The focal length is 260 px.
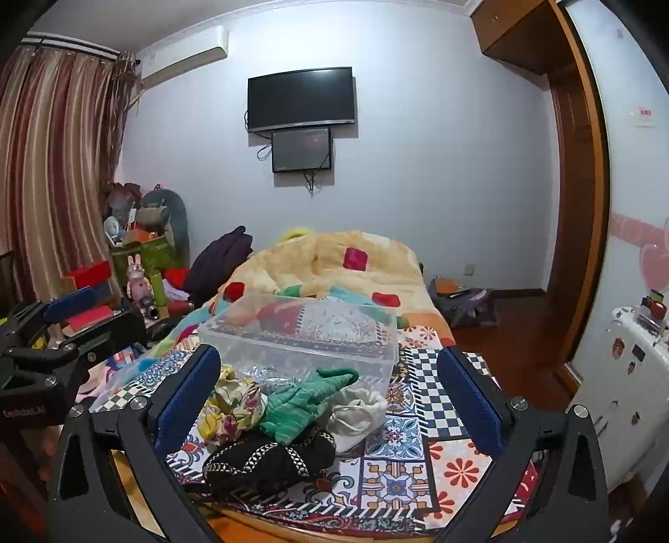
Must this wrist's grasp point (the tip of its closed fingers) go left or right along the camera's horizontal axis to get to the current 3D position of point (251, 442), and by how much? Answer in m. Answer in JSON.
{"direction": "left", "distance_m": 0.066}

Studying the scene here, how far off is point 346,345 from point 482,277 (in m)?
1.81

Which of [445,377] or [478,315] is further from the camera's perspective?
[478,315]

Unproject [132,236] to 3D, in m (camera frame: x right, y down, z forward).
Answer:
(-1.314, -0.276, 1.372)

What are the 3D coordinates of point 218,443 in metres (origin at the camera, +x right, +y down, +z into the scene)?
(-0.103, 0.157, 0.192)

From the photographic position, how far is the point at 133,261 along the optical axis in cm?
104.3

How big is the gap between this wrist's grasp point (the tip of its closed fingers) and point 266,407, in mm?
135

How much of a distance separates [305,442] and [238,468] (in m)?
0.07

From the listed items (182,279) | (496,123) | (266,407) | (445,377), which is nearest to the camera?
(445,377)

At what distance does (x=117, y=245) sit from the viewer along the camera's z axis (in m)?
1.40

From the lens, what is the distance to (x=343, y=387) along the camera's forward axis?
0.24 m

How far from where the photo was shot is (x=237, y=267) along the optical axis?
1.03 metres

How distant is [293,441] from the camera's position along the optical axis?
0.676ft

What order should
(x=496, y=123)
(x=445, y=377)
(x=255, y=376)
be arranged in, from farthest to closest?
(x=496, y=123)
(x=255, y=376)
(x=445, y=377)

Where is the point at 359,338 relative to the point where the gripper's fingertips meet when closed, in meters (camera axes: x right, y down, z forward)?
(0.059, 0.076, 0.338)

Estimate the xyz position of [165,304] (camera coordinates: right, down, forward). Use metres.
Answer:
(-0.788, 0.131, 1.084)

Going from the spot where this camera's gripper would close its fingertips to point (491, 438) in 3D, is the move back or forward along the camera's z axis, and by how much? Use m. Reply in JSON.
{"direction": "back", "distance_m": 0.071}

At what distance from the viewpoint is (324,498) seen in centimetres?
16.3

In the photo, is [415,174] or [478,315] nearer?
[478,315]

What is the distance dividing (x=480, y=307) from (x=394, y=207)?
2.857 feet

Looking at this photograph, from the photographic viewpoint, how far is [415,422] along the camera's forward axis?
0.845 ft

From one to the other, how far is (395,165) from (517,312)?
1439 millimetres

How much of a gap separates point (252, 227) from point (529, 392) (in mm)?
2003

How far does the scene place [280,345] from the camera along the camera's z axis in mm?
289

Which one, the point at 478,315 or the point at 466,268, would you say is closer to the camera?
the point at 478,315

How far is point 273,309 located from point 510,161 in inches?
78.88

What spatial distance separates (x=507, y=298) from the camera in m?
1.82
